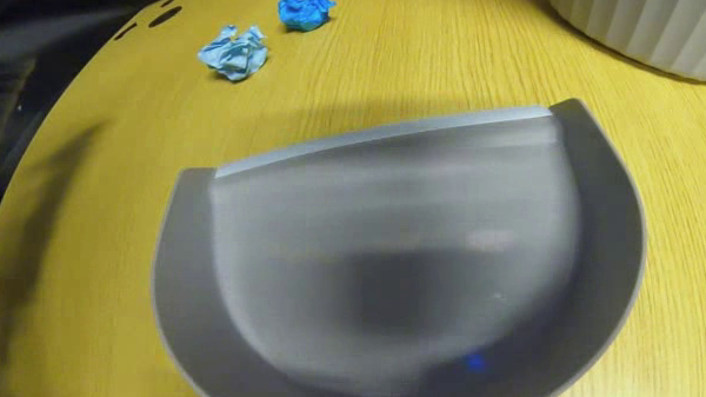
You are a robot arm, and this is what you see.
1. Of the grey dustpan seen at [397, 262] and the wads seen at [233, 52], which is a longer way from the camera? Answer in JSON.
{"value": "wads"}
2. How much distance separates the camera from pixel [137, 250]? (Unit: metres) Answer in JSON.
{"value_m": 0.198}
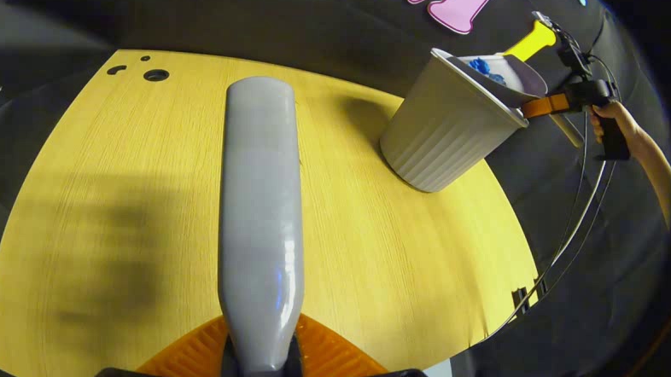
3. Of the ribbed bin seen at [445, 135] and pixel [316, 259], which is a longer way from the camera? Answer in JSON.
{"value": "ribbed bin seen at [445, 135]"}
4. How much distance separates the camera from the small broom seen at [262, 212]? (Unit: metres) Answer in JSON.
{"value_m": 0.104}
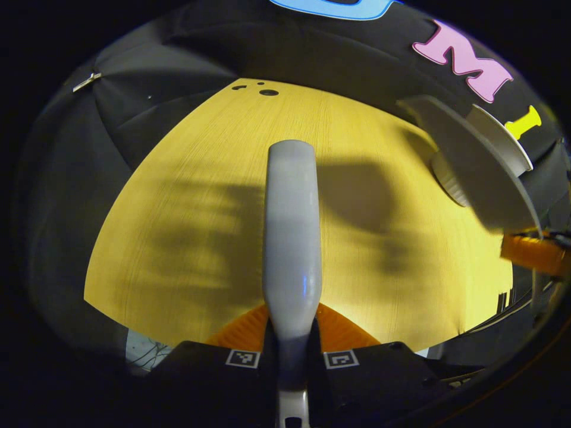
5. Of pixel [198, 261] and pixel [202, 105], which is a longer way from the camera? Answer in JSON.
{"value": "pixel [202, 105]"}
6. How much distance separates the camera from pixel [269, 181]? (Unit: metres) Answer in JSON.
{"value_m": 0.122}
